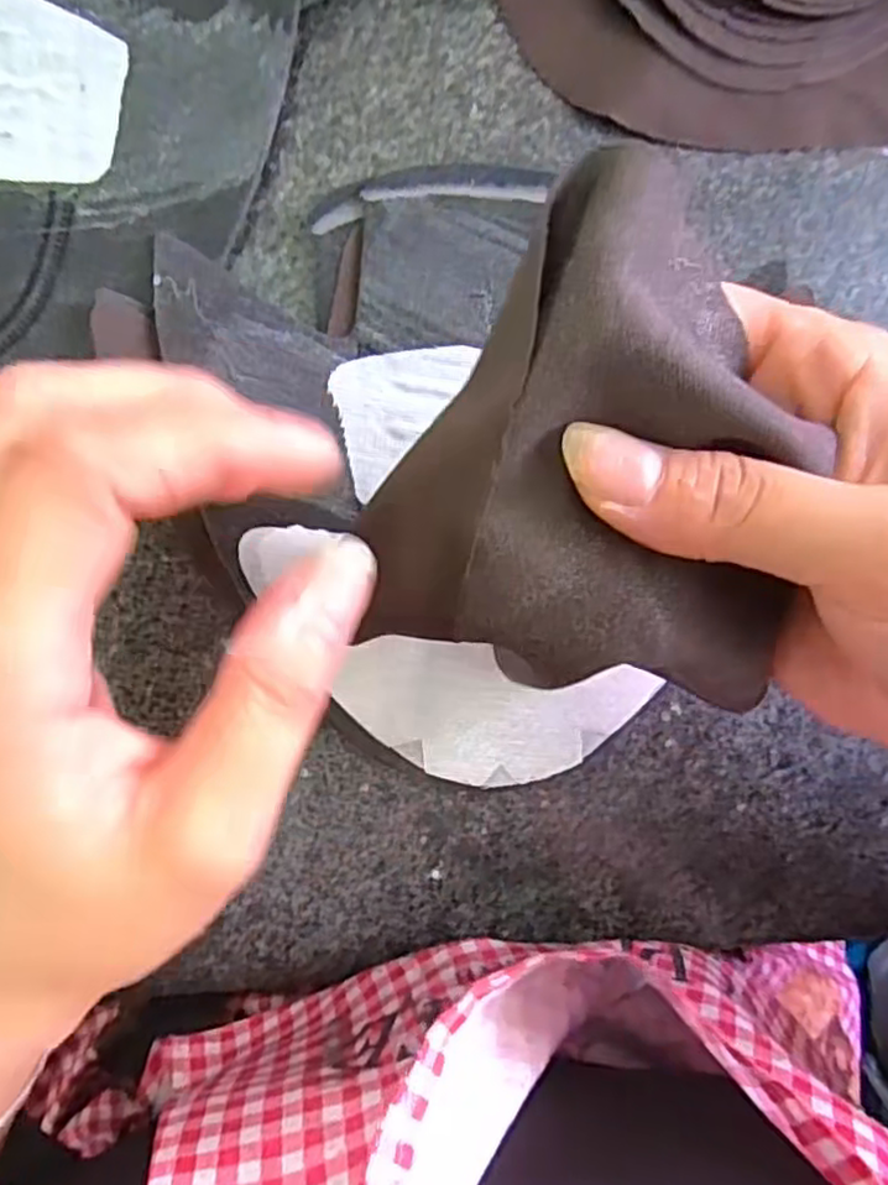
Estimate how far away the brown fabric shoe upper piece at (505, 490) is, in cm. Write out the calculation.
Endpoints: (672, 163), (519, 683)
Real size ~ 11.4 cm
Size in pixels = sqrt((672 - 519)**2 + (683 - 163)**2) = 542 px
Focal length ~ 800 px
Distance = focal length * real size / size in pixels = 800 * 11.4 / 542 = 16.8 cm
